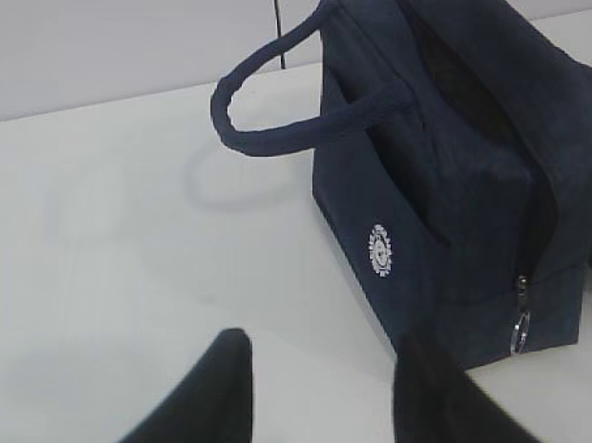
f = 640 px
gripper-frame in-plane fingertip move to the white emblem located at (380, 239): right 4.2 cm; down 9.8 cm
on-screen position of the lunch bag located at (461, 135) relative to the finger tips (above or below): above
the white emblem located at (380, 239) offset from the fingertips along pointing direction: 28.8 cm
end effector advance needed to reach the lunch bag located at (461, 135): 23.4 cm
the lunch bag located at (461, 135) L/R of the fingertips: right
